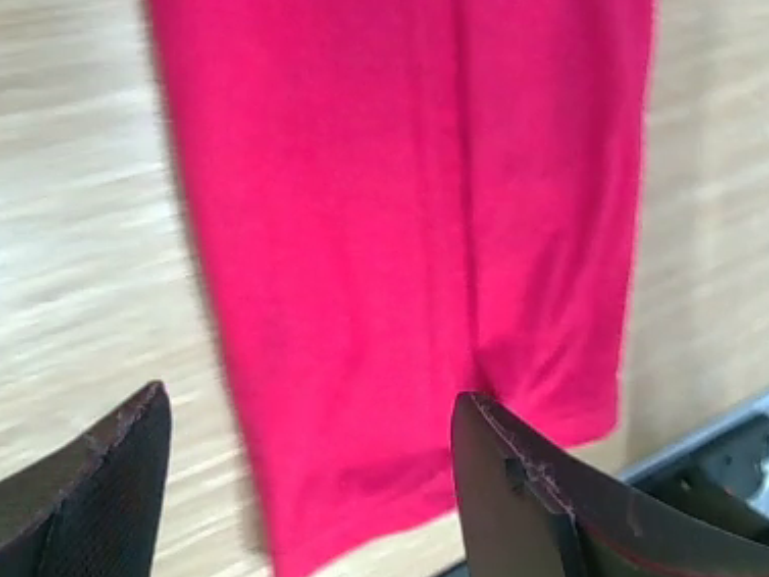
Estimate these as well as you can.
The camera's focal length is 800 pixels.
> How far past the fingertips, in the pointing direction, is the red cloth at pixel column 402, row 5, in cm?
Roughly 18.6 centimetres.
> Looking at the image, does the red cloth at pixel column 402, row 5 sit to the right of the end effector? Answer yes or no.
Yes.
